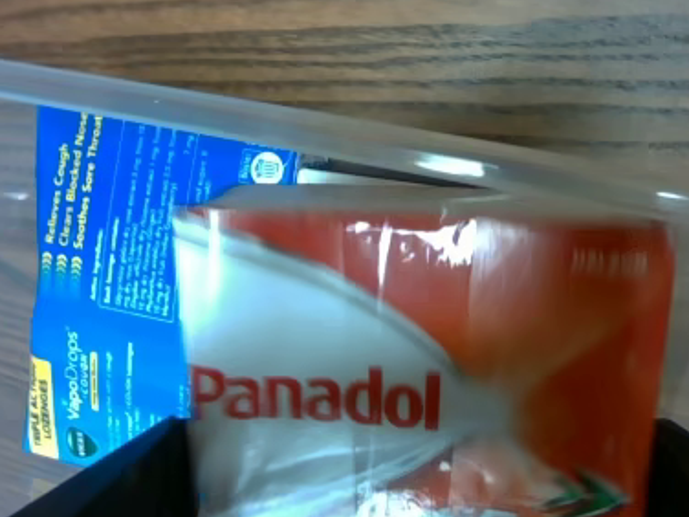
> How far does the camera sit from pixel column 220, row 103?
(A) 11.4 cm (B) 19.5 cm (C) 33.3 cm (D) 57.0 cm
(B)
> Please determine how far apart pixel column 371, row 308 and pixel column 618, row 270 are.
(A) 3.3 cm (B) 5.1 cm
(A)
> what depth is pixel column 618, row 270 at
(A) 7.3 cm (B) 11.7 cm
(A)
> depth check: pixel column 473, row 68 beyond pixel column 290, row 483?
(A) No (B) Yes
(B)
